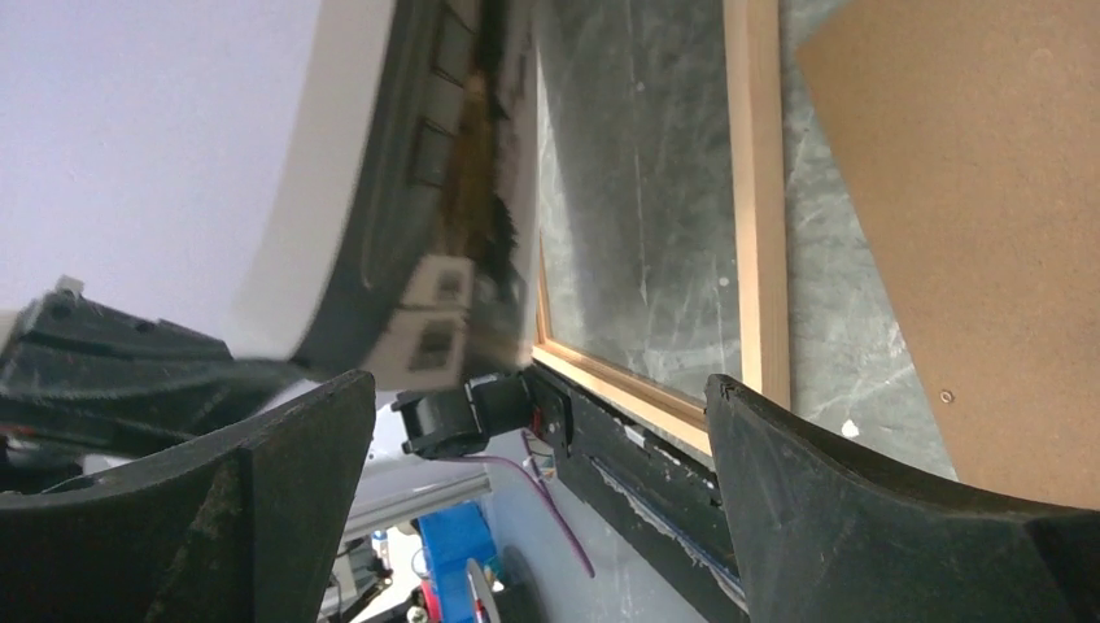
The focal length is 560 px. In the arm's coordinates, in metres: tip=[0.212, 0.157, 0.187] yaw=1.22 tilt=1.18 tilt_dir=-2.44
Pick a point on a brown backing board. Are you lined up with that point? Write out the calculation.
Brown backing board: pixel (956, 83)
Spot straight below the gripper: (946, 285)
Offset right in the picture ≈ -0.015 m
Offset up in the picture ≈ 0.072 m
Picture right, in the arm's axes = (cos(yaw), sin(yaw)) = (cos(1.22), sin(1.22)) = (0.344, 0.939)
Picture up, in the arm's axes = (-sin(yaw), cos(yaw)) = (-0.939, 0.344)
Move = offset right × picture right + offset up × picture up = -0.015 × (0.344, 0.939) + 0.072 × (-0.939, 0.344) = (-0.073, 0.011) m
Goal = tip + move = (0.212, 0.157) + (-0.073, 0.011) = (0.139, 0.168) m
Distance to move = √((-0.073)² + 0.011²) = 0.074 m
Lined up (within 0.02 m)? 0.074 ≥ 0.02, so no
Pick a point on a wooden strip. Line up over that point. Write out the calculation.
Wooden strip: pixel (765, 234)
Spot straight below the gripper: (946, 285)
Offset right in the picture ≈ -0.084 m
Offset up in the picture ≈ 0.002 m
Picture right, in the arm's axes = (cos(yaw), sin(yaw)) = (cos(1.22), sin(1.22)) = (0.344, 0.939)
Picture up, in the arm's axes = (-sin(yaw), cos(yaw)) = (-0.939, 0.344)
Move = offset right × picture right + offset up × picture up = -0.084 × (0.344, 0.939) + 0.002 × (-0.939, 0.344) = (-0.031, -0.078) m
Goal = tip + move = (0.212, 0.157) + (-0.031, -0.078) = (0.181, 0.079) m
Distance to move = √((-0.031)² + (-0.078)²) = 0.084 m
Lined up already (within 0.02 m)? 0.084 ≥ 0.02, so no
